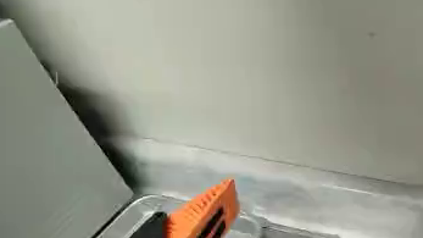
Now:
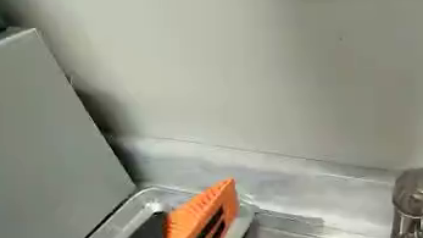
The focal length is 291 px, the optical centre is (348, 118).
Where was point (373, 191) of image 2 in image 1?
[399, 209]
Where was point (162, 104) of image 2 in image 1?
[161, 104]
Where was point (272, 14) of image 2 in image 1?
[287, 3]
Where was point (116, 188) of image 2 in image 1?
[110, 193]
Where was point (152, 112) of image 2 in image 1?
[151, 113]
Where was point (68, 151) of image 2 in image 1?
[55, 159]
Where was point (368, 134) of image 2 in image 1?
[396, 146]
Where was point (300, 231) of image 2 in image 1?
out of view
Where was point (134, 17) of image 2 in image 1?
[127, 6]
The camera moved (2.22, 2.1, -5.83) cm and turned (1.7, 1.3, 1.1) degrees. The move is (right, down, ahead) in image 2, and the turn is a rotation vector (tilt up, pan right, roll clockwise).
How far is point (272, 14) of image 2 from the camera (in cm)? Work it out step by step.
Match in image 1: (287, 3)
Lens distortion: small
With the camera's turn undone = (287, 3) rotated by (-1.7, -1.3, -1.1) degrees = (279, 14)
Shift in x = 279 − 272 = 7 px, too small to triangulate
Estimated depth ≈ 34.5 cm
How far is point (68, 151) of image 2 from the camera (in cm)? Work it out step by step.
Match in image 1: (55, 159)
Lens distortion: too large to triangulate
Estimated depth ≈ 40.4 cm
